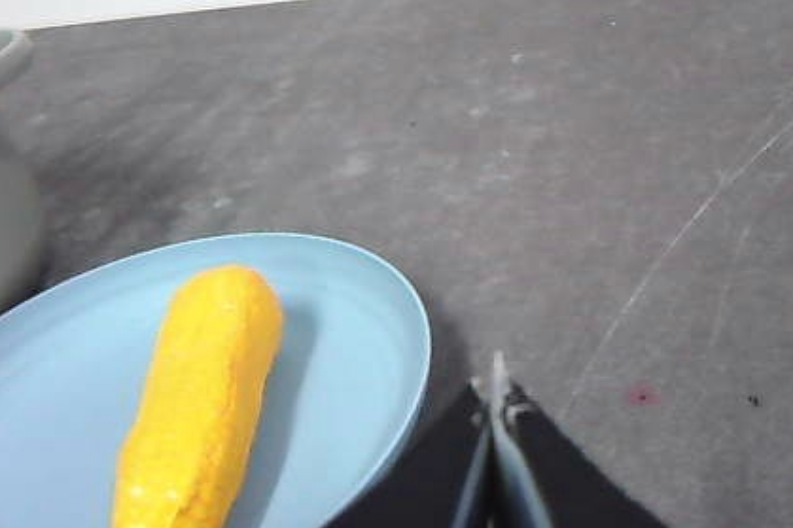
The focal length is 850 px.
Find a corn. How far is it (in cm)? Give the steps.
Pixel: (197, 409)
Endpoints: (141, 404), (254, 435)
Span in pixels = sqrt((254 - 141)^2 + (435 - 404)^2) = 117 px
Physical span: about 3.7 cm
Depth = focal length * physical span / span in pixels = 850 * 3.7 / 117 = 26.9 cm
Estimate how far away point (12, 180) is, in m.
0.370
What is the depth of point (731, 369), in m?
0.300
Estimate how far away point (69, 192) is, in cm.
50.5
